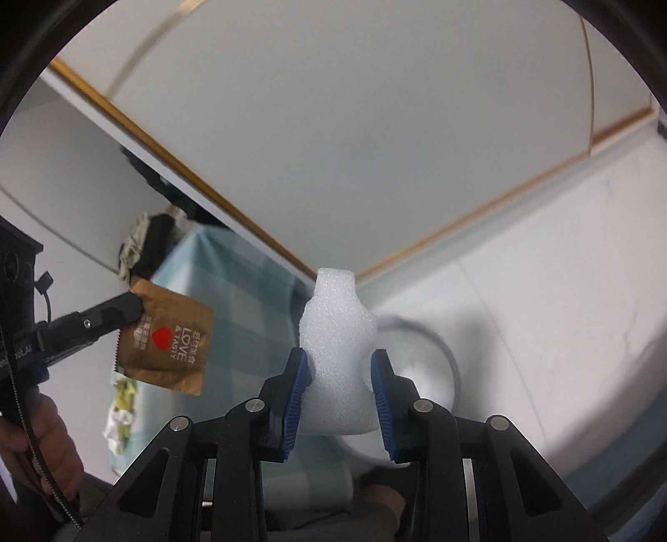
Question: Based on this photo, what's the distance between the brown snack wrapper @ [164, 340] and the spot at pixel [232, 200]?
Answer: 251 mm

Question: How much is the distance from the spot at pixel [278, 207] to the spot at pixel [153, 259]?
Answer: 1203 mm

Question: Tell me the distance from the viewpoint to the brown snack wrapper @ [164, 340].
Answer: 130 mm

